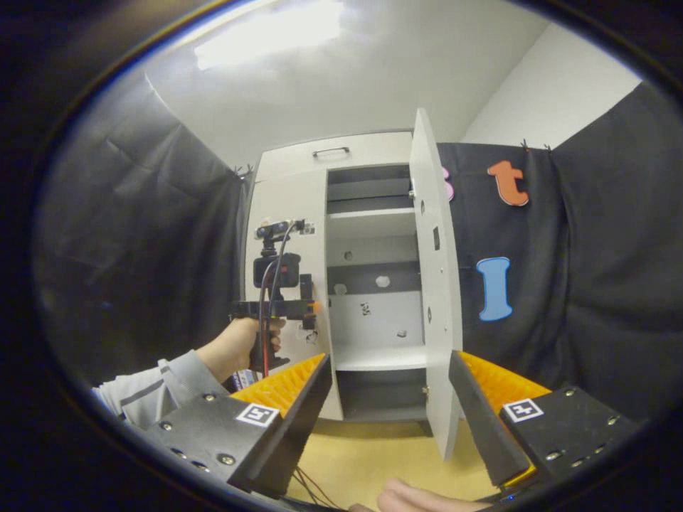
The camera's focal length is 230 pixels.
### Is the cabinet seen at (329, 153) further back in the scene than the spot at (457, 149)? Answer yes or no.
No

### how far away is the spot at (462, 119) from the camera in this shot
Approximately 184.3 cm

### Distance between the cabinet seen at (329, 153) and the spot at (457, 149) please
Approximately 77.4 cm

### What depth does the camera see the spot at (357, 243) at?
Approximately 87.6 cm

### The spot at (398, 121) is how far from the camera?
Approximately 200.5 cm

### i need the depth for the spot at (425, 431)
Approximately 46.6 cm

